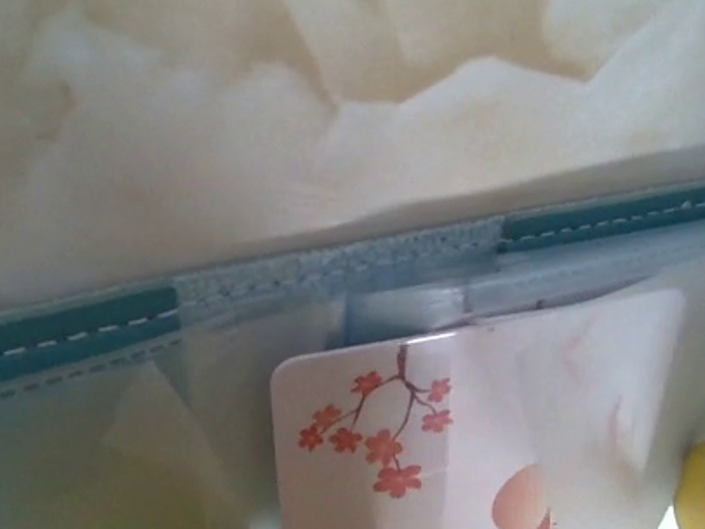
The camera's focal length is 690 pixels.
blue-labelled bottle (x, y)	Can't see any blue-labelled bottle
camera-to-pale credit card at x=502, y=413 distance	9.3 centimetres
